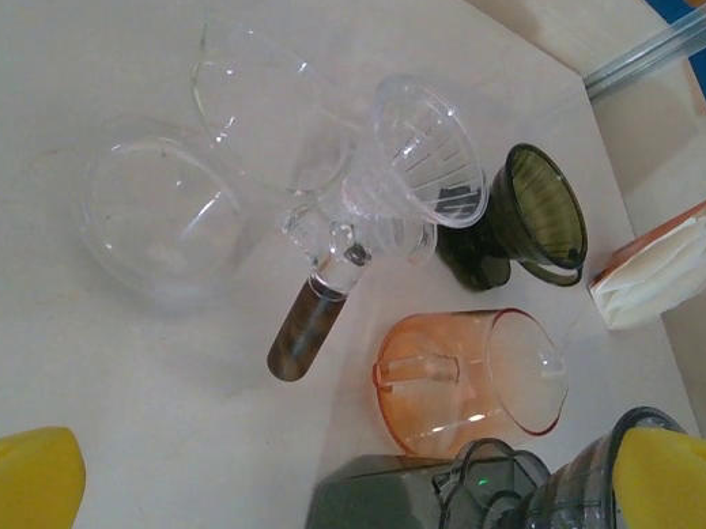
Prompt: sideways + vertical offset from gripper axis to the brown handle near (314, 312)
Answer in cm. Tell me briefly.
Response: Move the gripper 1.4 cm left and 5.3 cm down.

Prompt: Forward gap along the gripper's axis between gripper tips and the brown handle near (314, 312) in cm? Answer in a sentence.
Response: The approach depth from the fingertips to the brown handle near (314, 312) is about 13.5 cm.

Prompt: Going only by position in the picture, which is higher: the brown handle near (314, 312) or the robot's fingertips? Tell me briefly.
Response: The brown handle near (314, 312) is higher in the picture.

